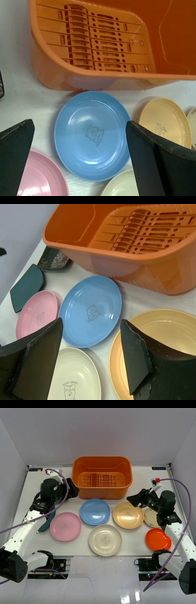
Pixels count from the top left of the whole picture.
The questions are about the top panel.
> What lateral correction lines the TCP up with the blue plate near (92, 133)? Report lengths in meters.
0.022 m to the right.
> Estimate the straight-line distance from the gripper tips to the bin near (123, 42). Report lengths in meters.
Looks like 0.391 m.
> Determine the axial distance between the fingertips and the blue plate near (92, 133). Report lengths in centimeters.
11.7 cm.
